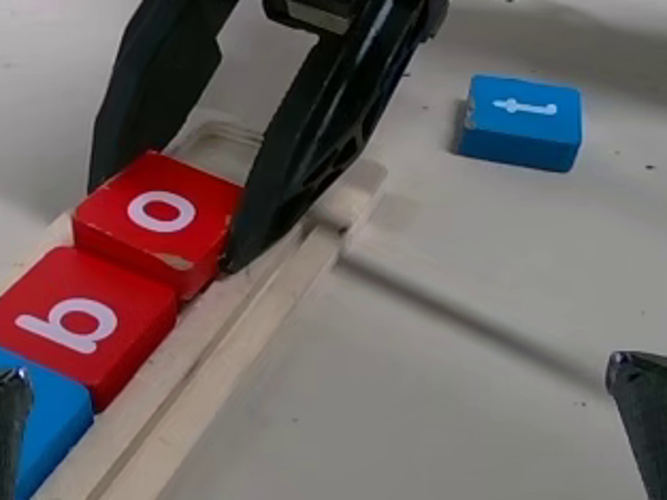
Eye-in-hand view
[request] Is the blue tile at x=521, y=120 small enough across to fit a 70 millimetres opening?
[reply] Yes.
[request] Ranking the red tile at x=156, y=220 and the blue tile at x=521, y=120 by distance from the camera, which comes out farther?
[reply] The blue tile.
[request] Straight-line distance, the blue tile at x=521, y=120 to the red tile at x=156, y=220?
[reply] 11.3 centimetres.
